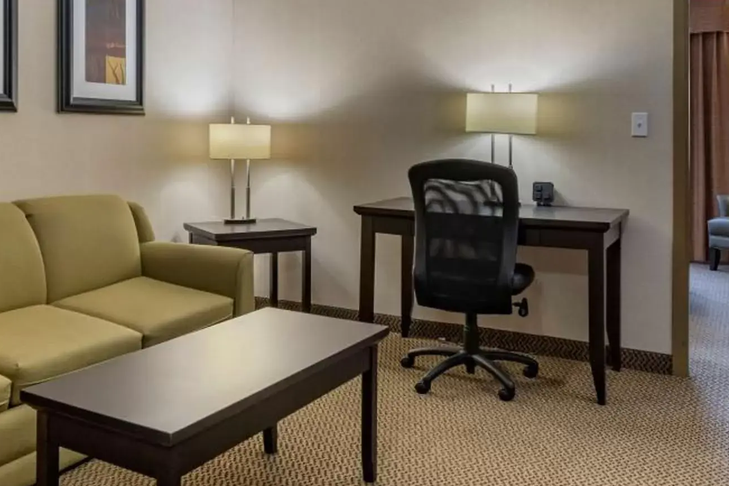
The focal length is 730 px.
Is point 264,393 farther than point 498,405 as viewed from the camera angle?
No

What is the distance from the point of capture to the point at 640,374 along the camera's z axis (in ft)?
12.4

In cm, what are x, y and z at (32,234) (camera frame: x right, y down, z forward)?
(-142, -4, 303)

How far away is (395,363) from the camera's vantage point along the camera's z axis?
3.77 metres

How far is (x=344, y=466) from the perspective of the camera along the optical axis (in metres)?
2.63

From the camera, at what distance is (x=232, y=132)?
411 centimetres

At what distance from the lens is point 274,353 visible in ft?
7.19

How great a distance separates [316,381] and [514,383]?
162cm

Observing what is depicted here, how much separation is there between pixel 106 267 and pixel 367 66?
192 centimetres

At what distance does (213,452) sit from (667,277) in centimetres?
267

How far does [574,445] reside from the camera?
288cm

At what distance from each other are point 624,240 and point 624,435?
1108 mm

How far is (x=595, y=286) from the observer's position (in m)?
3.27

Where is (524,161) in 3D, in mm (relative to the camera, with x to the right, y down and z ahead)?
(848, -456, 3968)

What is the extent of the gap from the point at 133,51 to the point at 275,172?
1.20 m

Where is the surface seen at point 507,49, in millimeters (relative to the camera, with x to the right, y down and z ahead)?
(764, -1061, 3907)

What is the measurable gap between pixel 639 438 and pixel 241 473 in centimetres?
152

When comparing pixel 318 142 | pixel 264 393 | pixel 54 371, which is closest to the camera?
pixel 264 393

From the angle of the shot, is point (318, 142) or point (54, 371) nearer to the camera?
point (54, 371)

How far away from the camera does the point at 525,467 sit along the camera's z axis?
268cm

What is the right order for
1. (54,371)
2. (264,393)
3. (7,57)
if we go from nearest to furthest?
(264,393) < (54,371) < (7,57)

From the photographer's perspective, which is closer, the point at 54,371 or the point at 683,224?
the point at 54,371

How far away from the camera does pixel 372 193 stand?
4336 mm
